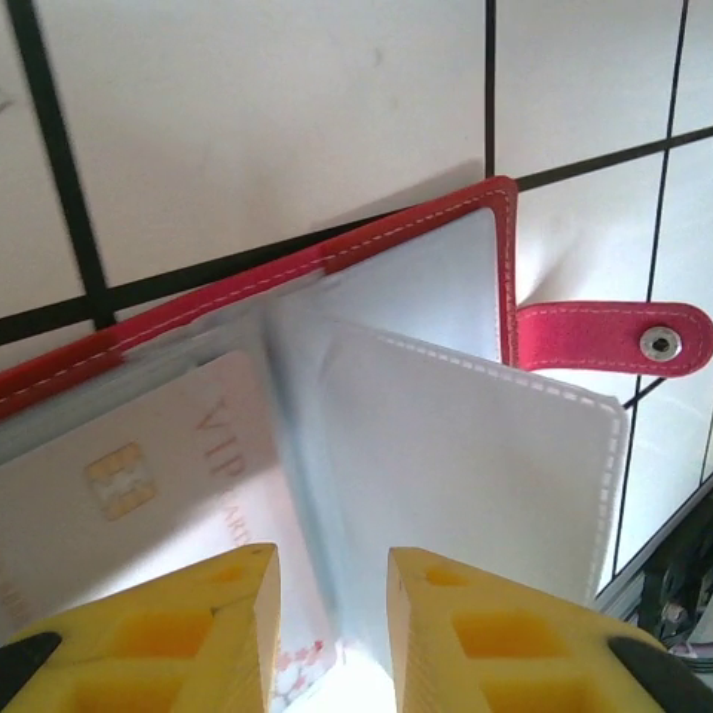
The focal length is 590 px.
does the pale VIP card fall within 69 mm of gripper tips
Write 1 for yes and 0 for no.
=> 1
